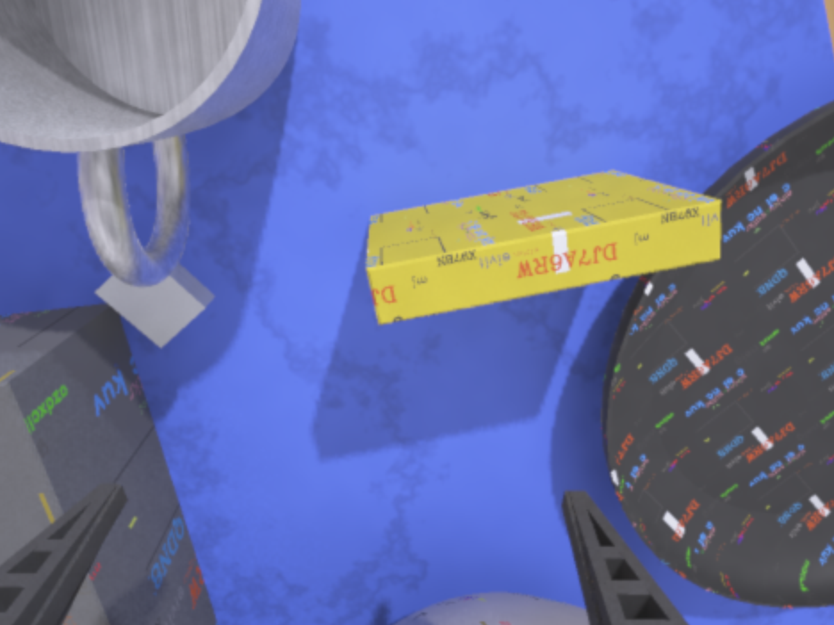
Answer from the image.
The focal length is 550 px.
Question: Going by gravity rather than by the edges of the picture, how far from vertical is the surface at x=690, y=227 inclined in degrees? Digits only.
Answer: 90

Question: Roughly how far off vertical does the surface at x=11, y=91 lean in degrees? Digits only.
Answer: 1

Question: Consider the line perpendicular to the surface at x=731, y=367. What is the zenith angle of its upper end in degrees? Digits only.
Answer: 0

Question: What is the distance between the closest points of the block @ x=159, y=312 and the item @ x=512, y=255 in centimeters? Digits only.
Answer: 6.5

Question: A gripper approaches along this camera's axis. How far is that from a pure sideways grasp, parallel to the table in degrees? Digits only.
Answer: 69

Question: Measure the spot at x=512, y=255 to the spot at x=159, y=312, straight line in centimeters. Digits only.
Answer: 13.4

